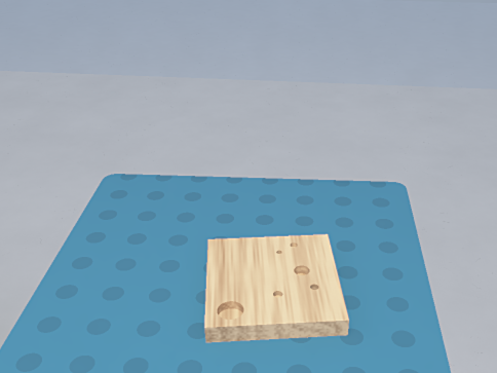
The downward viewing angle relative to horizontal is 30°.
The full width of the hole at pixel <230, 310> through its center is 1.9 centimetres.
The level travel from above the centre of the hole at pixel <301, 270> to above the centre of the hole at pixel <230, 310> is 6.9 centimetres.
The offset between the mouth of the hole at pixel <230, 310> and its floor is 0.7 centimetres.
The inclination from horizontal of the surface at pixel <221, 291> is 0°.
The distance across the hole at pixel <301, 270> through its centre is 1.2 centimetres.
